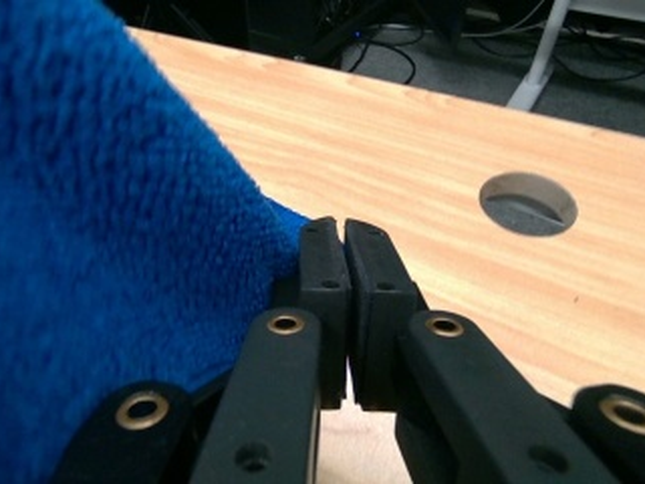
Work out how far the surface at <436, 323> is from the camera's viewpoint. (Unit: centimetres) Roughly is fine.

7 centimetres.

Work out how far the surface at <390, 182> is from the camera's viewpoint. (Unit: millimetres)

260 millimetres.

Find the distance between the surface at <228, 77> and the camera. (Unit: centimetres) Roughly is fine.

35 centimetres.

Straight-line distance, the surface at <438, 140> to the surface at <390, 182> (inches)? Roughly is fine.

2 inches.

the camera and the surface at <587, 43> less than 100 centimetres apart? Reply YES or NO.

NO.

